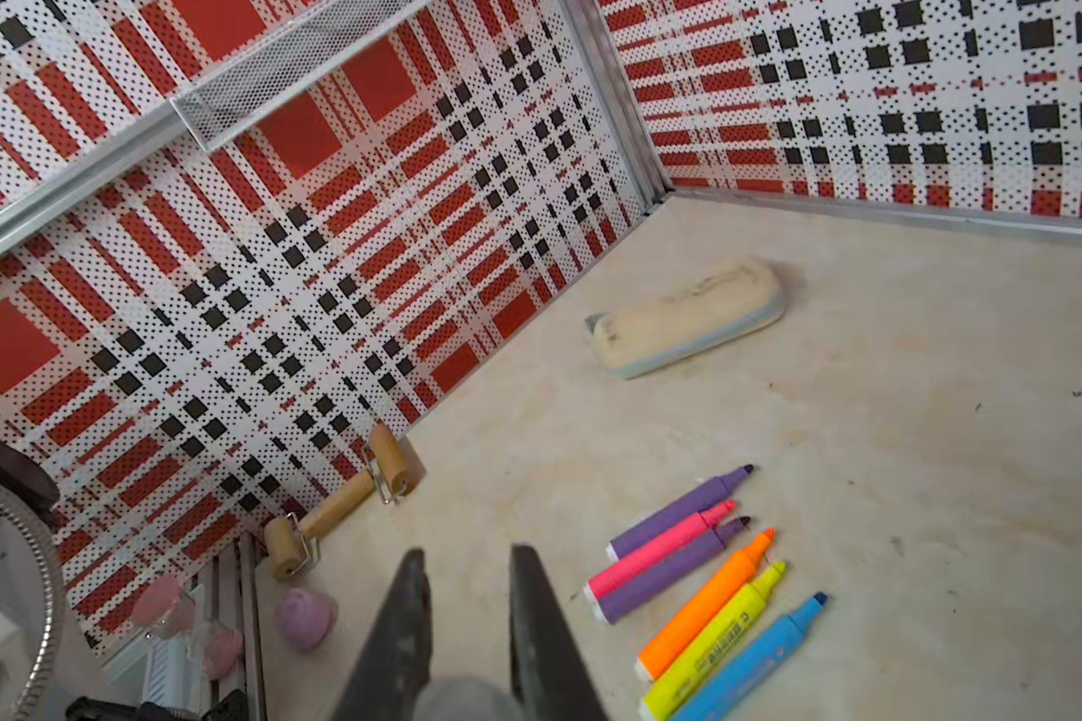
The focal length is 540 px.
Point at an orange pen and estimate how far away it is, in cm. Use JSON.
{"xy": [735, 574], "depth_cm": 34.8}
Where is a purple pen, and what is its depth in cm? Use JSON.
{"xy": [715, 491], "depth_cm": 39.7}
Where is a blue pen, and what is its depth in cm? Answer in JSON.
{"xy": [757, 661], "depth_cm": 30.8}
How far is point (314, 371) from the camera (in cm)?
68.8
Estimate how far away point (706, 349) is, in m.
0.511
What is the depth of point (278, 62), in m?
0.559
